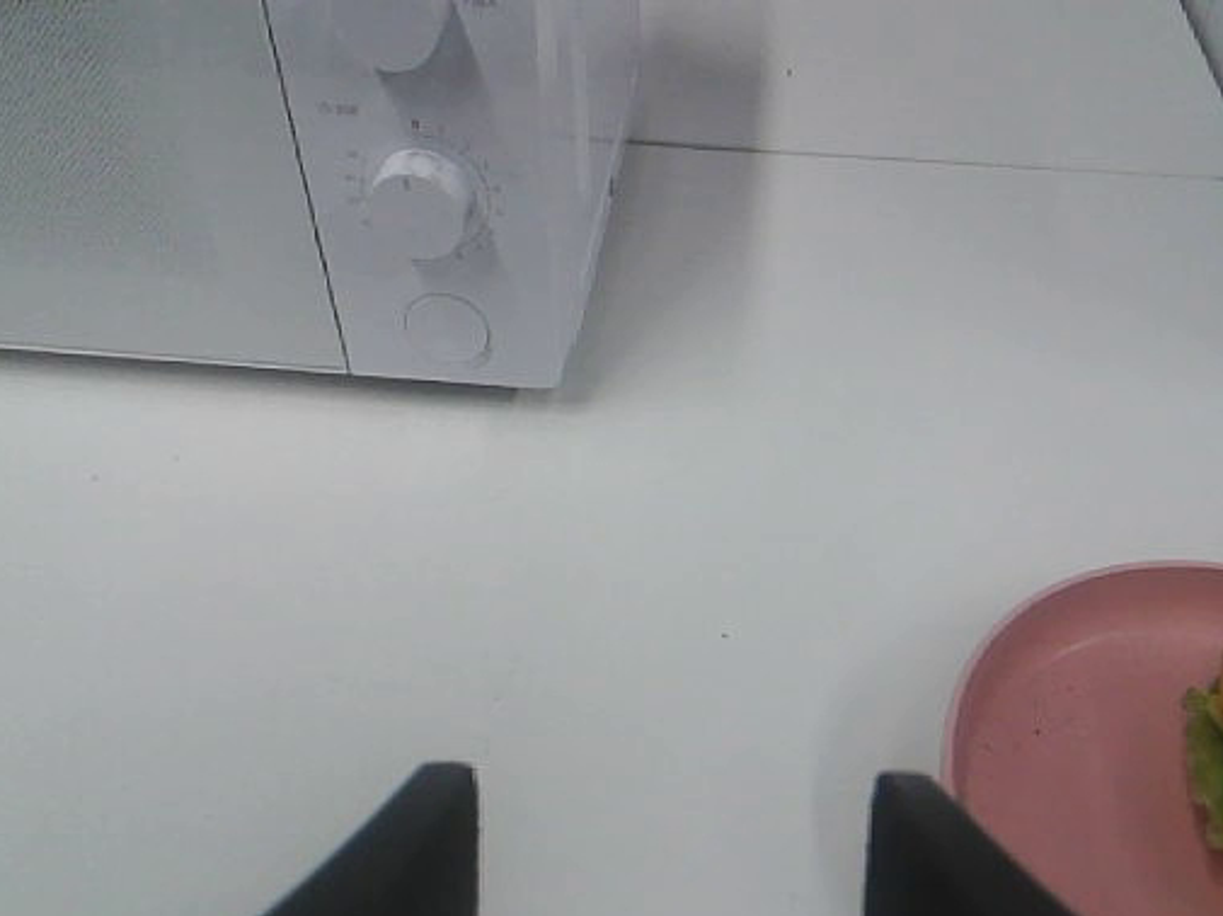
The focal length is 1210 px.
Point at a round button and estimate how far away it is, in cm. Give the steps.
Location: (449, 328)
Endpoints: (408, 329), (487, 329)
Size in the image = 487 − 408 = 79 px
Physical size ≈ 3.3 cm
Depth = focal length × physical size ÷ size in the image = 1210 × 3.3 ÷ 79 = 50.5 cm
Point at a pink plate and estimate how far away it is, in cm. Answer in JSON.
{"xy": [1066, 716], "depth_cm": 41.4}
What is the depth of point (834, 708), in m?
0.423
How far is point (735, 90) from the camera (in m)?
0.723
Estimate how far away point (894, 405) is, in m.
0.530
